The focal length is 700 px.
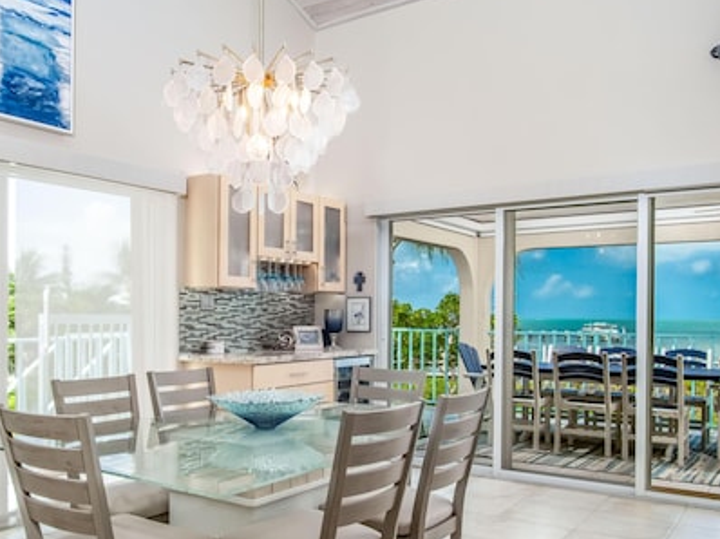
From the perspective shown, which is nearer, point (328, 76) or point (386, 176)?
point (328, 76)

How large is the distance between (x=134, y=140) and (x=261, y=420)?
2449 millimetres

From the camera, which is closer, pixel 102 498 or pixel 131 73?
pixel 102 498

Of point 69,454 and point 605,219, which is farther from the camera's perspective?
point 605,219

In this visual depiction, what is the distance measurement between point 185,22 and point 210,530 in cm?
373

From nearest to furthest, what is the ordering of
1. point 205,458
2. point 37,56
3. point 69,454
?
point 69,454
point 205,458
point 37,56

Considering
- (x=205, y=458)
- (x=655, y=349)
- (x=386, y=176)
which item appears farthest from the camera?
(x=386, y=176)

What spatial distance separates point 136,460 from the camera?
2318mm

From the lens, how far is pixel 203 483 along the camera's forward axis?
2.01 metres

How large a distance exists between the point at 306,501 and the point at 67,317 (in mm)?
2414

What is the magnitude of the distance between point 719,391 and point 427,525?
3.05 metres

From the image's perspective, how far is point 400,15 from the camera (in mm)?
5765

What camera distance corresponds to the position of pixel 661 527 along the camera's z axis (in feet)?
13.1

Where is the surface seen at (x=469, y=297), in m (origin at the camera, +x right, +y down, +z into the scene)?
(0.85, 0.23, 5.56)

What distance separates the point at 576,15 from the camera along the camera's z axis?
503cm

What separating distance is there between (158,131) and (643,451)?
3.86 meters

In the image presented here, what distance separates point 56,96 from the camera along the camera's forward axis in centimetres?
398

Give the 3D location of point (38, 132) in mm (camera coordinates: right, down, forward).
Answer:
(-1833, -778, 3898)

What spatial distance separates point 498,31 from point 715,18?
1.39m

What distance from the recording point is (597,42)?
4.94 metres

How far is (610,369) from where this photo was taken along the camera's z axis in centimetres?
505

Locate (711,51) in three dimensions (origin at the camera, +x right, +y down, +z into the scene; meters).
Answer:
(2.14, -1.32, 4.56)

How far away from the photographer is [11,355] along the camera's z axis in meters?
3.98
